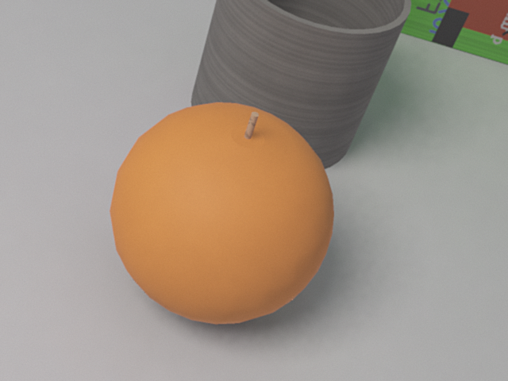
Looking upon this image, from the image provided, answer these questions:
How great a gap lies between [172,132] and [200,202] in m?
0.030

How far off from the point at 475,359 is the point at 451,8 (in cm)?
23.5

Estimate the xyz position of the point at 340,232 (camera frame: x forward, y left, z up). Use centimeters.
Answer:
(38.0, -3.8, -1.9)

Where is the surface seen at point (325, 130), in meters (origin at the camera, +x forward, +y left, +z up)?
(0.385, -0.032, 0.027)

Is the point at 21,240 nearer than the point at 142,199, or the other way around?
the point at 142,199

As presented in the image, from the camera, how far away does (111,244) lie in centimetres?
34.2

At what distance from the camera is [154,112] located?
0.406 metres

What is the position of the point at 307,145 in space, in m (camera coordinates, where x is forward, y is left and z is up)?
(0.307, -0.019, 0.016)

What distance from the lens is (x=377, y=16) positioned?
1.328 feet

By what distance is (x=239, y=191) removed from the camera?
10.95 inches

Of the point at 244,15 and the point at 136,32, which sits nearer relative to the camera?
the point at 244,15

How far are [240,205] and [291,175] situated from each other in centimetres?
2.3

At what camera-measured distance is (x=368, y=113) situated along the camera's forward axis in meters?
0.450

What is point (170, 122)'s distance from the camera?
11.78 inches

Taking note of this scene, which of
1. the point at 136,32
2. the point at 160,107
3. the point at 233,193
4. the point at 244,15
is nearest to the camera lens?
the point at 233,193

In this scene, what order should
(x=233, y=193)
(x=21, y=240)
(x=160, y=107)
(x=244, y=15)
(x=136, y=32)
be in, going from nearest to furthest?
(x=233, y=193) → (x=21, y=240) → (x=244, y=15) → (x=160, y=107) → (x=136, y=32)

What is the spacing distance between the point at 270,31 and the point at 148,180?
0.327 ft

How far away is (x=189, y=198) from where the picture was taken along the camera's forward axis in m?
0.278

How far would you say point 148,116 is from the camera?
0.403 meters

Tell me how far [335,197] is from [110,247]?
11.2 cm

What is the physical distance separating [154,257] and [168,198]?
0.070 ft

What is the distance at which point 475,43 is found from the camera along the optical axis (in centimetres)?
51.4
